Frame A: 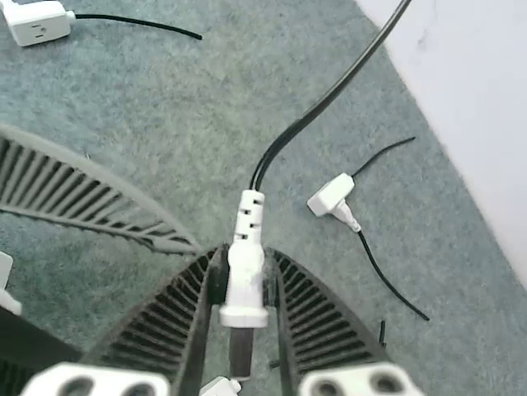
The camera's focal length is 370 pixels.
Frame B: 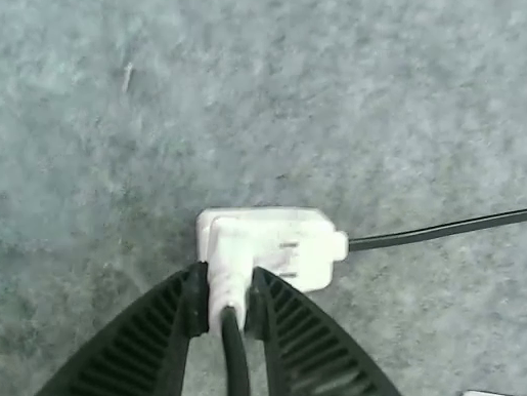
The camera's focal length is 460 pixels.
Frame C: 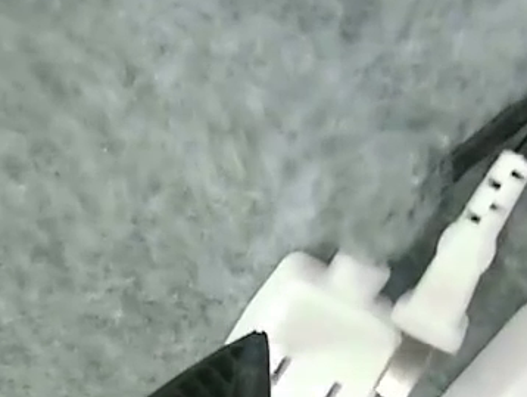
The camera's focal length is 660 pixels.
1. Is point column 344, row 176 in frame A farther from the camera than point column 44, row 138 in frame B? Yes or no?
yes
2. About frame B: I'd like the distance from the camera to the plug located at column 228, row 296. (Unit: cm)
12.2 cm
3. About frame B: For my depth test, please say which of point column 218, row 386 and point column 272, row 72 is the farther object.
point column 218, row 386
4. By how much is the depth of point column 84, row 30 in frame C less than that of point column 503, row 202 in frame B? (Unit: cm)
7.0 cm
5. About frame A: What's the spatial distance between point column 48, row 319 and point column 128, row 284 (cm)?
6.2 cm
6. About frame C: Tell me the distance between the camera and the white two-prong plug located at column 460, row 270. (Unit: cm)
12.4 cm
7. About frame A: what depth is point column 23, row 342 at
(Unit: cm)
11.6 cm
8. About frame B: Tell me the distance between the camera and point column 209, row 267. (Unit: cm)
13.6 cm
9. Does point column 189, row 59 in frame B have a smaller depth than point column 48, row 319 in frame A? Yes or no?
yes
